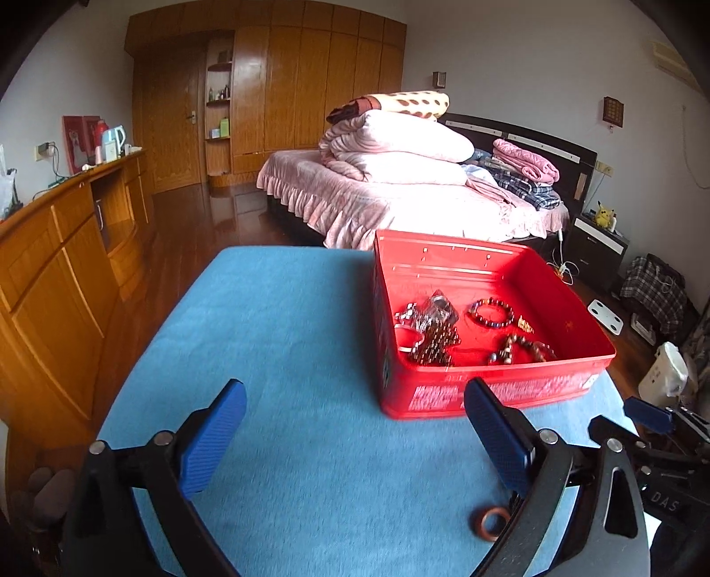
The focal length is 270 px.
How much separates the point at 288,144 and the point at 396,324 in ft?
10.841

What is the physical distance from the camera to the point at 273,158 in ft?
6.039

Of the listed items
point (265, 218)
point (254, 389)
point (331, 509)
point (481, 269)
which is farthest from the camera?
point (265, 218)

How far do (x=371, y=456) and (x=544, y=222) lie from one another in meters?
1.935

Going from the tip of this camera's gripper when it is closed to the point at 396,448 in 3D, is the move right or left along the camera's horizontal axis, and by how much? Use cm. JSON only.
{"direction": "right", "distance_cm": 3.2}

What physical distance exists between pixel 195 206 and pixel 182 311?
8.452 ft

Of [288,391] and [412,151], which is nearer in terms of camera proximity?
[288,391]

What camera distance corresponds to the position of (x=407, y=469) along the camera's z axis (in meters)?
0.171

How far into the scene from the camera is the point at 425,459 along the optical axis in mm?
178

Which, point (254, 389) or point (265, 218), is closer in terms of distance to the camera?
point (254, 389)

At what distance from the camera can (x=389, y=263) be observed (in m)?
0.373

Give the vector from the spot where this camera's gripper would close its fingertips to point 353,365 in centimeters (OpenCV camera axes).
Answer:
(-0.1, 2.4, 11.9)

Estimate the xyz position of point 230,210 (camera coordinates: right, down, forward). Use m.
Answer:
(-1.097, -0.813, 2.146)

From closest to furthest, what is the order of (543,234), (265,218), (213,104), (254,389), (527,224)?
(254,389) → (527,224) → (543,234) → (265,218) → (213,104)

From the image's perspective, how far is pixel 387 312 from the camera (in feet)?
0.714

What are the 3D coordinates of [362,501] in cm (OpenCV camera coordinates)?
(0.5, 13.5, 15.0)

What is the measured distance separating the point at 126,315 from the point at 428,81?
12.604 ft

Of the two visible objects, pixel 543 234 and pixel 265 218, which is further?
pixel 265 218

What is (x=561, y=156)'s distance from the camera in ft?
5.257

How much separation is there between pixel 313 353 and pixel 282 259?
0.190 metres

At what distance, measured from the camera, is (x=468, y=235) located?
3.541 feet

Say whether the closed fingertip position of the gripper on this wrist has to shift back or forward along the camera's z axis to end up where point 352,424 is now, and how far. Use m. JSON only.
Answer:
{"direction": "forward", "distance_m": 0.070}

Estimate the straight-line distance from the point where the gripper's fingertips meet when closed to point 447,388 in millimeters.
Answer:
85

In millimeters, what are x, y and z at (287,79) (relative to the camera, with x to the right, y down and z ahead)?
(-786, -2598, 2313)

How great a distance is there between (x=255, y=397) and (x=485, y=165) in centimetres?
201.3

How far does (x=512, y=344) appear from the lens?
0.911 ft

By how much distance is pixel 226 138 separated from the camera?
255.9 centimetres
